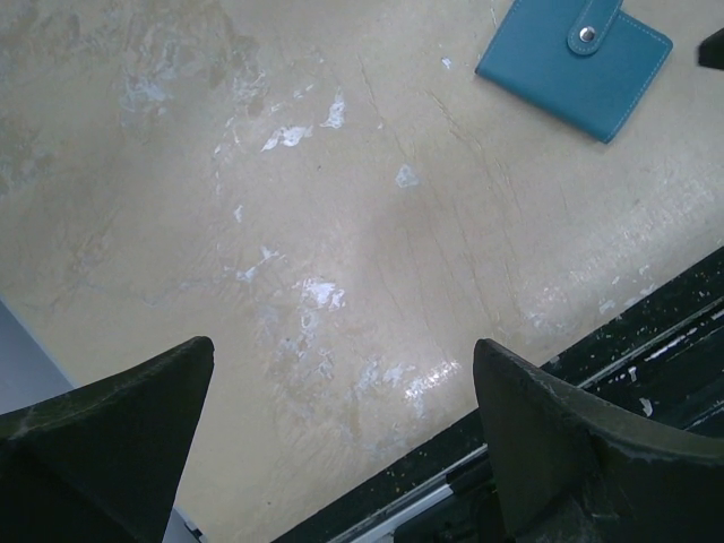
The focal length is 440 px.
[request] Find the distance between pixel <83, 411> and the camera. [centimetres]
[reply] 8.2 centimetres or so.
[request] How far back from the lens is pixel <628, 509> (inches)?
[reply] That's 2.5 inches.
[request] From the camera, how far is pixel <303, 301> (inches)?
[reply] 13.9 inches, roughly.
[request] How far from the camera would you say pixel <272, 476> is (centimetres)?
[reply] About 38.2 centimetres from the camera.
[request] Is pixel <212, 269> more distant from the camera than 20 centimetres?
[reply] yep
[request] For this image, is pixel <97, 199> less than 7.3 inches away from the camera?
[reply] nope
